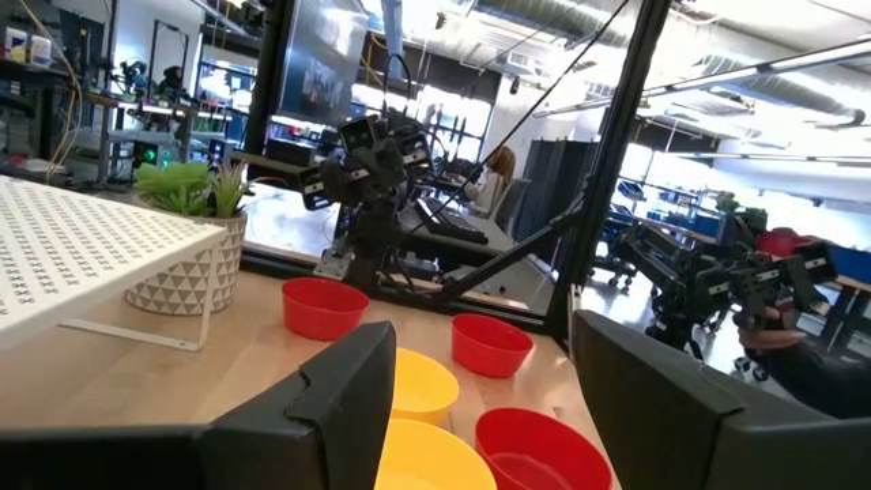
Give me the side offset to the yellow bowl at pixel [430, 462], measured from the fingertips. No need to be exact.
left: 2 cm
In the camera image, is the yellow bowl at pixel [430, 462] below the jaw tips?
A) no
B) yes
B
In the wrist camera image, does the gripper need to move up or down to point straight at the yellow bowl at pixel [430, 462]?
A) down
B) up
A
